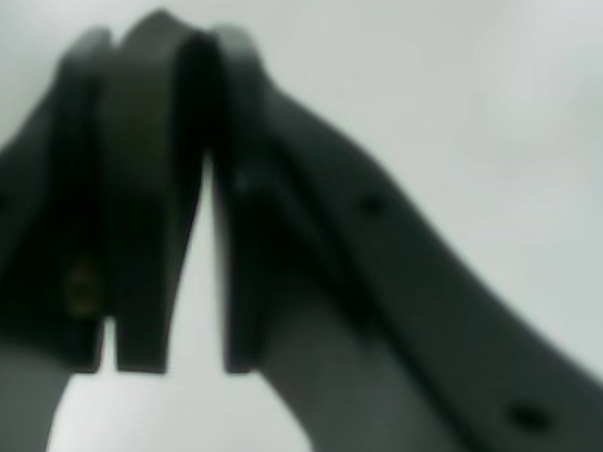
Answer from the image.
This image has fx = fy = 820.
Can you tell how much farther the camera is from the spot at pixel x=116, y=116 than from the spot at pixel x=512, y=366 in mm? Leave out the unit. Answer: 20
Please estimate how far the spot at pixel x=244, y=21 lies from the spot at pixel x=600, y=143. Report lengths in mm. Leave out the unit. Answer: 95
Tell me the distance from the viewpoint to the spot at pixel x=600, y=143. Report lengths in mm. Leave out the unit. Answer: 216
